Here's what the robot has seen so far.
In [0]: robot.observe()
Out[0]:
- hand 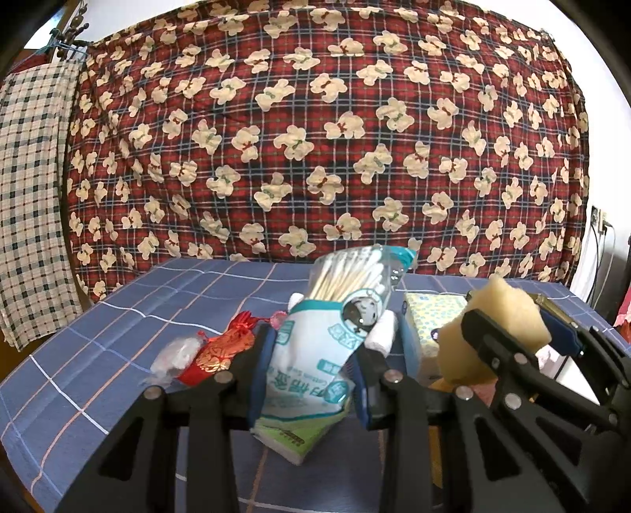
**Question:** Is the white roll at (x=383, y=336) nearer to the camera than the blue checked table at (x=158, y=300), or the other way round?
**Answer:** The white roll

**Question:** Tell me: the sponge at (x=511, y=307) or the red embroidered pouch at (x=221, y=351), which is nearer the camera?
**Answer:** The sponge

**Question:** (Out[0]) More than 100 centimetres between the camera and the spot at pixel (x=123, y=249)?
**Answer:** No

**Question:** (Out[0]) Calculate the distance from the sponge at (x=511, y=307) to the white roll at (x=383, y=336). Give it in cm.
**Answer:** 16.9 centimetres

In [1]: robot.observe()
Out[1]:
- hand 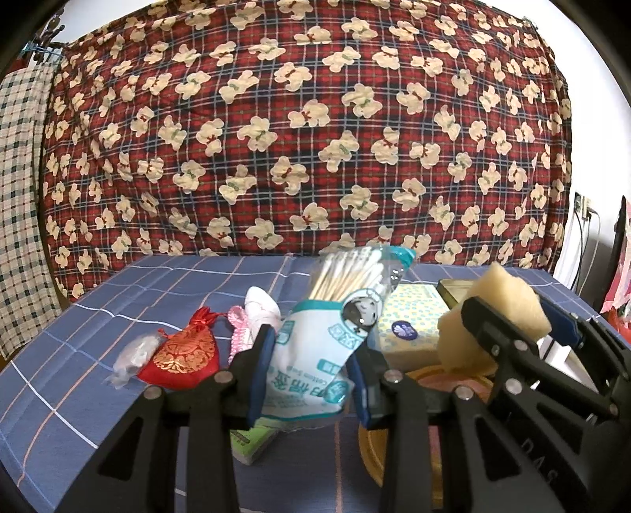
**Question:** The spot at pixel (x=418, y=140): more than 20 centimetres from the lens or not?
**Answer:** Yes

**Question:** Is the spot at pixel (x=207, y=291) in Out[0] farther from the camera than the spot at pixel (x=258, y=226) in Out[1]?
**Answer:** No

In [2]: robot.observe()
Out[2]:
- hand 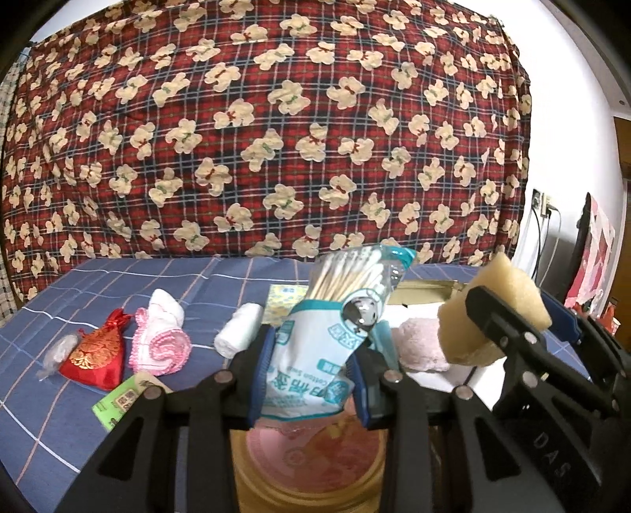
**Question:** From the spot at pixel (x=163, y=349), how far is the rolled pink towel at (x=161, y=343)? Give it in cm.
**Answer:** 0.7 centimetres

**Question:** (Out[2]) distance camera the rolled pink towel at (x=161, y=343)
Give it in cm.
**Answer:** 18.6 centimetres

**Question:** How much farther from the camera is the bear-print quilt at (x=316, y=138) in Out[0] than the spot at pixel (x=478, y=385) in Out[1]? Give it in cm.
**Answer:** 27.9 centimetres

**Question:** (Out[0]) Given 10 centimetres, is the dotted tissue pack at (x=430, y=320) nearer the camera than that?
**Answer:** No

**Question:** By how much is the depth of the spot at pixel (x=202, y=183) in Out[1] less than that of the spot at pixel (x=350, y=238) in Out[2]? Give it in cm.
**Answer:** 8.7 centimetres

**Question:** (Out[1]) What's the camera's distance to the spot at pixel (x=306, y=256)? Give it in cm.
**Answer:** 50.9 centimetres

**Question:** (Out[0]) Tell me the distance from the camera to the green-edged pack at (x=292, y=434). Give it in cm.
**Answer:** 13.6 centimetres

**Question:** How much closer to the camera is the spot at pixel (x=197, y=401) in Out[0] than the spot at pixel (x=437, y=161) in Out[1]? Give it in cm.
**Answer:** 35.4 centimetres

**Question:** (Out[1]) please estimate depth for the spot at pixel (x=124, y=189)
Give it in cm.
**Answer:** 44.5 centimetres

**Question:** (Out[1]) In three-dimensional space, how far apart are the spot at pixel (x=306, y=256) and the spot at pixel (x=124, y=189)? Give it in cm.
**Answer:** 48.7 centimetres

